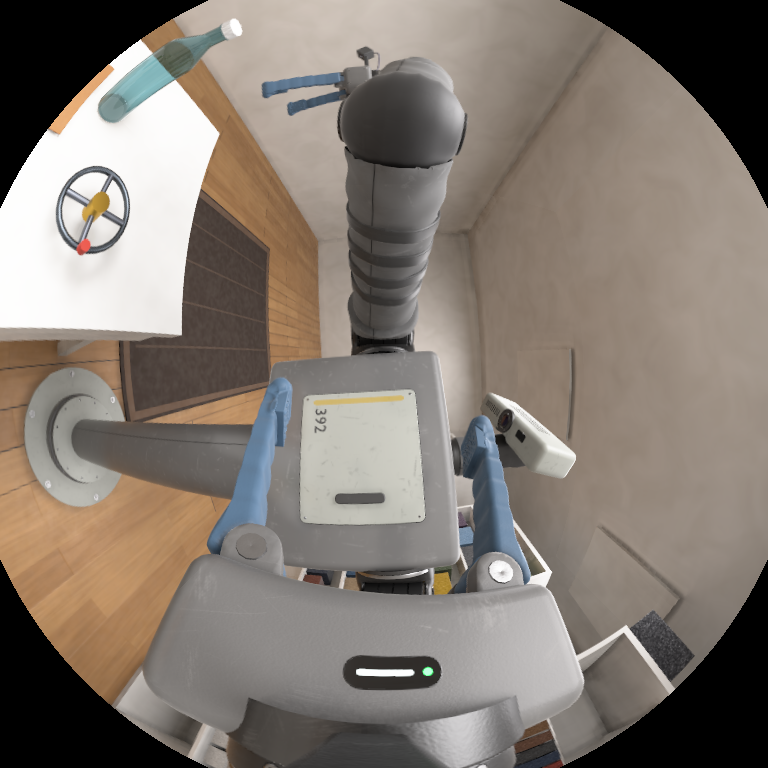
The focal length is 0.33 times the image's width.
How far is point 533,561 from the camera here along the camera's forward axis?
4.757 feet

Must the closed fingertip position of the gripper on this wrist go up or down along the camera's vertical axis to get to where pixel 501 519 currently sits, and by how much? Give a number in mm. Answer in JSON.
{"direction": "down", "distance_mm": 32}

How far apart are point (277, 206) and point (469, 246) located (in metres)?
3.633

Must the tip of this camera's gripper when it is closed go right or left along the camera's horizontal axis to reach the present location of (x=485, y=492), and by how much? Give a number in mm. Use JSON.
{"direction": "right", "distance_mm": 51}

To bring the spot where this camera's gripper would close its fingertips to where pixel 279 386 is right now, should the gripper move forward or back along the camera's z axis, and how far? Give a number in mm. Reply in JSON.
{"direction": "back", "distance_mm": 23}

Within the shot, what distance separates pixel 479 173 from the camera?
2.409 m

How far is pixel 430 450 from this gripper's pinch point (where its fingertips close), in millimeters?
170

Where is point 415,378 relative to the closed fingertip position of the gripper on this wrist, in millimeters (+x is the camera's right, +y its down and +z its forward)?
(47, -31, 188)

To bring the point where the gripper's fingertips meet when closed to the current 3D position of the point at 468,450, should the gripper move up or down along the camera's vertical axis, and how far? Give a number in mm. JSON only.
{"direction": "down", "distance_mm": 21}

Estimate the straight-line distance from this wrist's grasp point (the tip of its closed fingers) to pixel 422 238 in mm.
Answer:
167

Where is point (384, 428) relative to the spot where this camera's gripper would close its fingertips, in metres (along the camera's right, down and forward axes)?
(0.003, 0.036, 0.158)

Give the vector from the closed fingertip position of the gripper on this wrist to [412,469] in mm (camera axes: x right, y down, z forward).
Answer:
(38, 85, 134)

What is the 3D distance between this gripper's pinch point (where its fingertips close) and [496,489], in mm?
93

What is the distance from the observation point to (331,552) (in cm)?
26.8

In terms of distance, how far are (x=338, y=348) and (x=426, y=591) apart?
4.545 meters

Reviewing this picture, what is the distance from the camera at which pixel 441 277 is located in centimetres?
445.5

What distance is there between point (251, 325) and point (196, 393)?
0.955 m

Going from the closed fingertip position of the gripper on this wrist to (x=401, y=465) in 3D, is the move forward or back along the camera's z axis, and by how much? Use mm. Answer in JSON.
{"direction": "forward", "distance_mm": 137}

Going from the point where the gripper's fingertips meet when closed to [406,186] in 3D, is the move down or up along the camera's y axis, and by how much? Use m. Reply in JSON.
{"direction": "up", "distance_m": 0.173}

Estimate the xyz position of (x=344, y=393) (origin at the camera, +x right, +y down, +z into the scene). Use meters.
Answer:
(-0.056, 0.013, 0.357)
